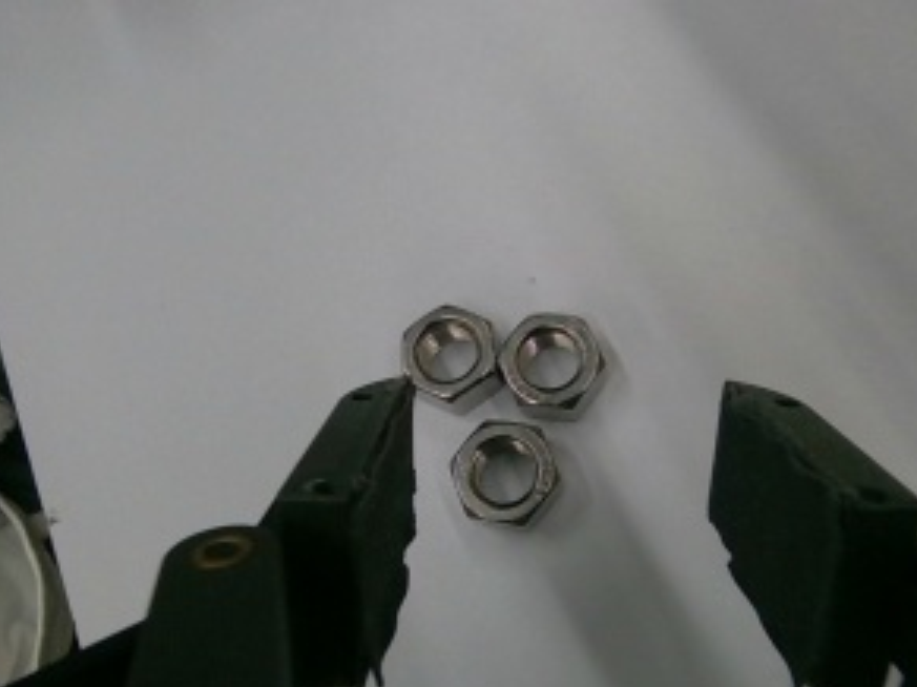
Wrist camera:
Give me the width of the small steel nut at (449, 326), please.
Around 20 mm across.
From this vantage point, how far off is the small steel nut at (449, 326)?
I'd say 155 mm.
